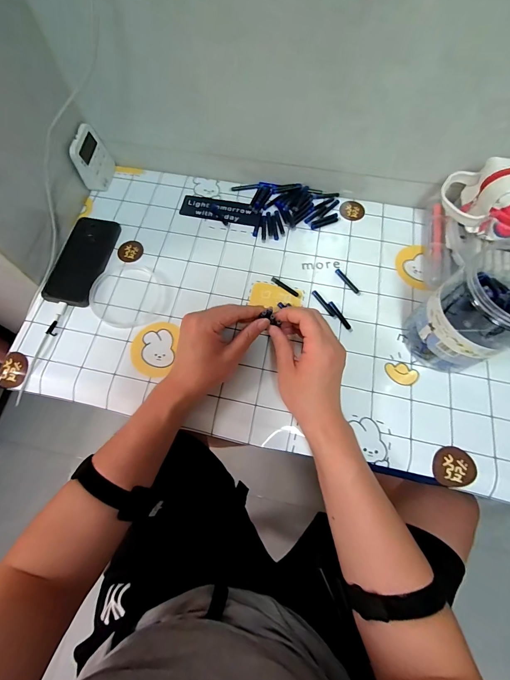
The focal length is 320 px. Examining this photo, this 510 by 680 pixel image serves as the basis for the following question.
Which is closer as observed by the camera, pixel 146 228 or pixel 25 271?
pixel 25 271

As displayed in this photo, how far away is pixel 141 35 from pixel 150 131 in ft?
0.40

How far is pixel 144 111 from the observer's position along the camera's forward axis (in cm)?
47.0

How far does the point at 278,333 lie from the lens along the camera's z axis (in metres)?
0.40

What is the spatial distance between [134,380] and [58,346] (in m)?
0.12

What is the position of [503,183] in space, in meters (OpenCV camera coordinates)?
(0.295, -0.188, 0.393)

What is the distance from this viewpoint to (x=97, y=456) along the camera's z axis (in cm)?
34.9

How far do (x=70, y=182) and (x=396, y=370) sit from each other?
1.878ft

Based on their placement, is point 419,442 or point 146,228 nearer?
point 419,442

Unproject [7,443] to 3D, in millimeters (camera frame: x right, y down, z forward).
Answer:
(-882, 364, 1093)

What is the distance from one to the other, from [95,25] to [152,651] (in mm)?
727

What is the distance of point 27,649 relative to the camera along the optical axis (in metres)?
0.26

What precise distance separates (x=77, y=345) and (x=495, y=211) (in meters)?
0.58

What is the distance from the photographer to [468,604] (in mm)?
1154

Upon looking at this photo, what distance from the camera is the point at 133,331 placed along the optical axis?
44.6 cm

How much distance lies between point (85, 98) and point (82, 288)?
0.29 meters

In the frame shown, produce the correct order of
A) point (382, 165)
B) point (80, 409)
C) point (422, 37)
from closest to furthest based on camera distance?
point (422, 37) < point (382, 165) < point (80, 409)

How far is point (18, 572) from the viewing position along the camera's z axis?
279 mm

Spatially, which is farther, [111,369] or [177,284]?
[177,284]

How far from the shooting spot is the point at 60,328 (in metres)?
0.44

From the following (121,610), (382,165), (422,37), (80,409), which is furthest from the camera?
(80,409)

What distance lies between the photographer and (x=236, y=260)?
49.2 centimetres

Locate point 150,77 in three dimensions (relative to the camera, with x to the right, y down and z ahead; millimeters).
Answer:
(-149, -372, 432)
